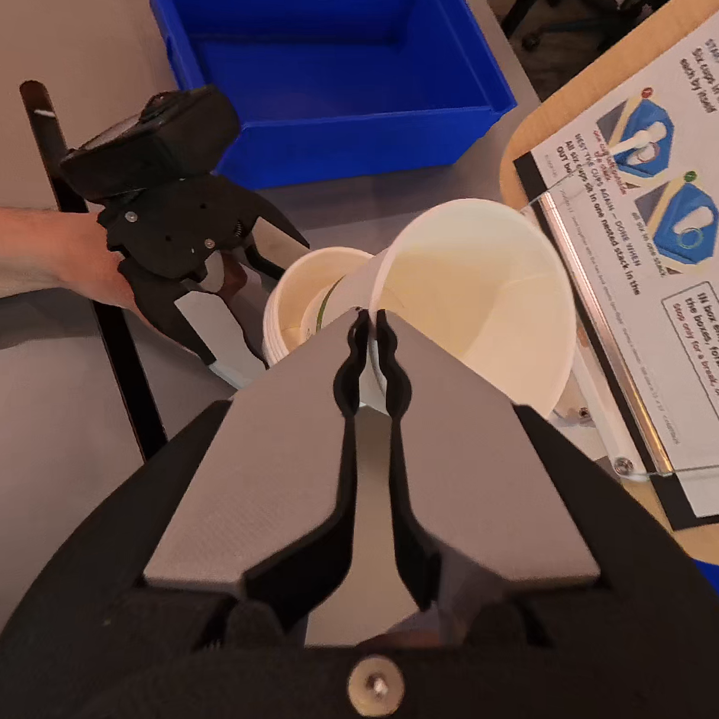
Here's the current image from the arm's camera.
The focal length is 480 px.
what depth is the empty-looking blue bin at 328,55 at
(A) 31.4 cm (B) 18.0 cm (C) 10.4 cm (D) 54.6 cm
(D) 54.6 cm
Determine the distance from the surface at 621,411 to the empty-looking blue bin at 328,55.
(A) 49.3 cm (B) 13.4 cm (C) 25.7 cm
(A) 49.3 cm
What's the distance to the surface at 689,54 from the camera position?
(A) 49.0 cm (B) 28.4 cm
(B) 28.4 cm
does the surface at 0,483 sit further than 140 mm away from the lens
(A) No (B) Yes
(B) Yes
